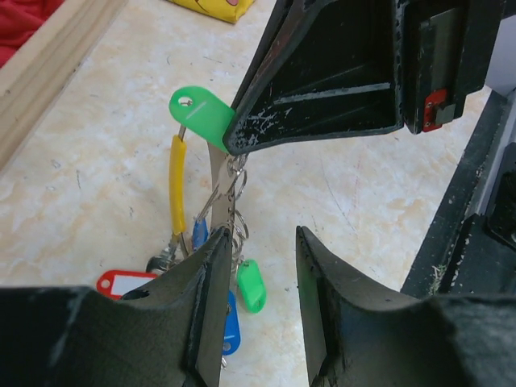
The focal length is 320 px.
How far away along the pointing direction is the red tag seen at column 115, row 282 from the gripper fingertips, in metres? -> 0.017 metres
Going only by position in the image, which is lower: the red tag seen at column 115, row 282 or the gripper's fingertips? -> the red tag seen at column 115, row 282
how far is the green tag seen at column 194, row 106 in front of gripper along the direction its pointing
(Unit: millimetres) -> 37 millimetres
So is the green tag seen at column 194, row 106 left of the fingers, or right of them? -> left
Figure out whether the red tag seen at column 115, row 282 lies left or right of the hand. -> left
